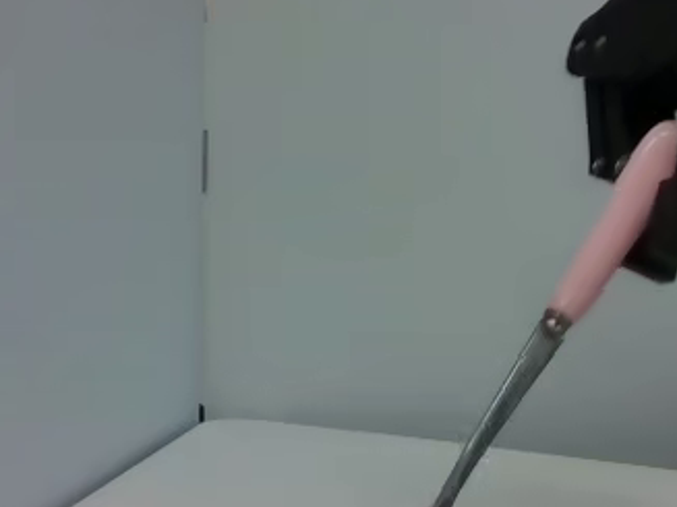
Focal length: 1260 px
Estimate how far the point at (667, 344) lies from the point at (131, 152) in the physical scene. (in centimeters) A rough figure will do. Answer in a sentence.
The distance of the point at (131, 152) from the point at (667, 344) is about 36 centimetres.
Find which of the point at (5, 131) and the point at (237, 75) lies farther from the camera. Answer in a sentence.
Seen from the camera, of the point at (5, 131) and the point at (237, 75) the further one is the point at (237, 75).
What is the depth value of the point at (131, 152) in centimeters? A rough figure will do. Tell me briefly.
The camera depth at the point at (131, 152) is 75 centimetres.
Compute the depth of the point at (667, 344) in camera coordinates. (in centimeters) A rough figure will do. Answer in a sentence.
From the lens, the point at (667, 344) is about 83 centimetres away.
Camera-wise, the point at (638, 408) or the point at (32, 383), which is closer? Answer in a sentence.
Measured from the camera, the closer of the point at (638, 408) and the point at (32, 383) is the point at (32, 383).
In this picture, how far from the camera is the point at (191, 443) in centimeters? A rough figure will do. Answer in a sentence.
Seen from the camera, the point at (191, 443) lies at a depth of 83 centimetres.
